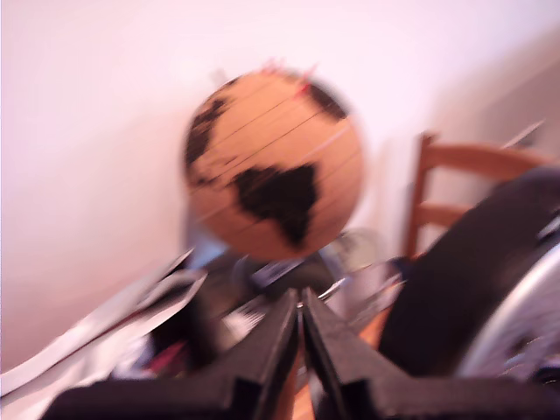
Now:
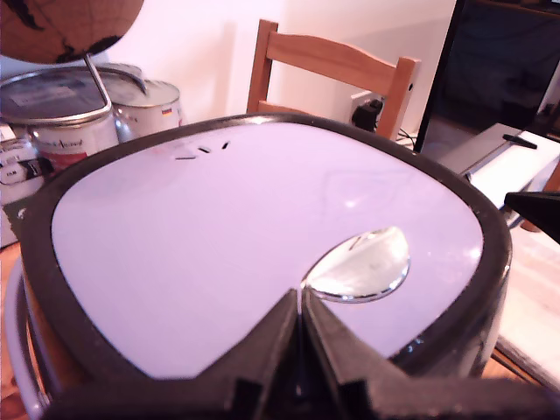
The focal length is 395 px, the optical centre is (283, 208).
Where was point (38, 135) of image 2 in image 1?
hidden
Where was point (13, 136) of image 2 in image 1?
hidden
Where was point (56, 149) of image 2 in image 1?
hidden
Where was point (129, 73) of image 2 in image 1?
hidden
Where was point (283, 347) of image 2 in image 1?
on the gripper
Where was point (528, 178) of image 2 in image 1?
out of view
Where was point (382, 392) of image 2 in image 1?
on the gripper
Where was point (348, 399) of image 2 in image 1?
on the gripper
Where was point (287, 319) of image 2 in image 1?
on the gripper
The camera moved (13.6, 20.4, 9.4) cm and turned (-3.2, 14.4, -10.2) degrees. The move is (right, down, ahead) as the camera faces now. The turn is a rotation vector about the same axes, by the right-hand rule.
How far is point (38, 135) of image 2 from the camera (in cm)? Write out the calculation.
Match in image 1: hidden, so can't triangulate
Estimated depth ≈ 46.5 cm
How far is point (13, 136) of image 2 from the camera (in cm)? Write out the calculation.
Match in image 1: hidden, so can't triangulate
Estimated depth ≈ 43.8 cm
